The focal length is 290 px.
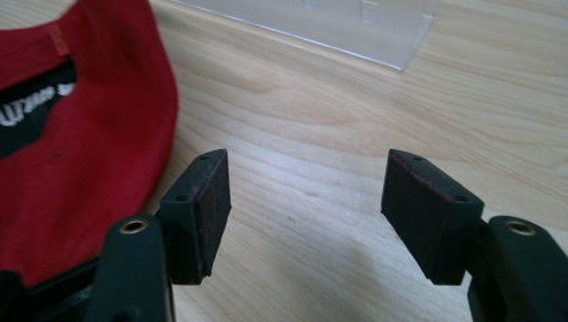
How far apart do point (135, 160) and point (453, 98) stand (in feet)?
0.599

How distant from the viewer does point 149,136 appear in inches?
6.45

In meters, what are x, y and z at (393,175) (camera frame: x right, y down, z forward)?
(0.035, 0.005, 0.092)

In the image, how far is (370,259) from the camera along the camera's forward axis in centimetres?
12.4

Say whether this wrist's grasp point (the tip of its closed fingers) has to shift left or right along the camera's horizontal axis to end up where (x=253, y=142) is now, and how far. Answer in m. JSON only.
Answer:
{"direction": "left", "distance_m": 0.025}

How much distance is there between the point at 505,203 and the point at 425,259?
8.7cm

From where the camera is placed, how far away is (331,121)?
16.5cm

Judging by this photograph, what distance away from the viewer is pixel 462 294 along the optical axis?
115 mm

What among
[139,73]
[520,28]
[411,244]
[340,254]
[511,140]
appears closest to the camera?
[411,244]

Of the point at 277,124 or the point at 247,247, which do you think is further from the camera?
the point at 277,124

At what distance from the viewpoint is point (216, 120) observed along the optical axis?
0.565 ft

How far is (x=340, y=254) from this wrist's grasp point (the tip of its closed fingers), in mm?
40

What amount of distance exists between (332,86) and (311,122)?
0.032 m

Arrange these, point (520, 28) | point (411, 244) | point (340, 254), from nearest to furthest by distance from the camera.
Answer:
point (411, 244), point (340, 254), point (520, 28)

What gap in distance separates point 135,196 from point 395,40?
0.164 m

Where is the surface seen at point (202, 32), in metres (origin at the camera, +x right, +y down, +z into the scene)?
(-0.062, -0.098, 0.222)

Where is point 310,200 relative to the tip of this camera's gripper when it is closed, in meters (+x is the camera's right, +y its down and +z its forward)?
(0.004, 0.013, 0.028)

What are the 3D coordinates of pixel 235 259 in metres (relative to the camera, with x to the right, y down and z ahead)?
(-0.021, 0.044, 0.128)

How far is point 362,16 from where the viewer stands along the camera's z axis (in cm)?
17.0

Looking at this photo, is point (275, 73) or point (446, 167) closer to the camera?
point (446, 167)

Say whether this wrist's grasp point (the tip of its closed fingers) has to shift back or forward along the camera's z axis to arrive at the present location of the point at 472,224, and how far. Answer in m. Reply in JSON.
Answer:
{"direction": "back", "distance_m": 0.045}

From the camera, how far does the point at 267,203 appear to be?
0.464 ft

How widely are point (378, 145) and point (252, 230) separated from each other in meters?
0.079

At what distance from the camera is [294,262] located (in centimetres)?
12.6

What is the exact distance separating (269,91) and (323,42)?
0.055 m

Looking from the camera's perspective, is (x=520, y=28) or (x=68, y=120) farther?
(x=520, y=28)

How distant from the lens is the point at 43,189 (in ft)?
0.479
